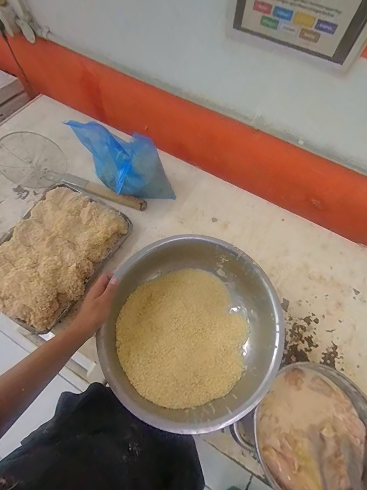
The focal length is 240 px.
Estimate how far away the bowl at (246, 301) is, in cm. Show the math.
Opposite edges: (190, 235), (190, 434)
Real span ≈ 45.4 cm
Span in the image = 434 − 235 = 199 px
Depth = focal length × real span ÷ span in the image = 240 × 45.4 ÷ 199 = 54.8 cm
